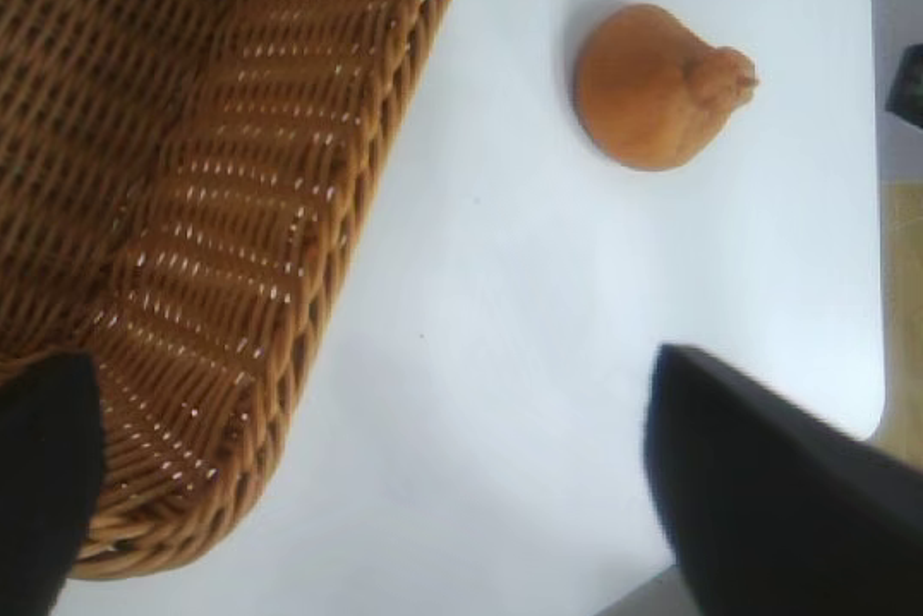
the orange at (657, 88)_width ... 8.1 centimeters
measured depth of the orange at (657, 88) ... 42.1 centimeters
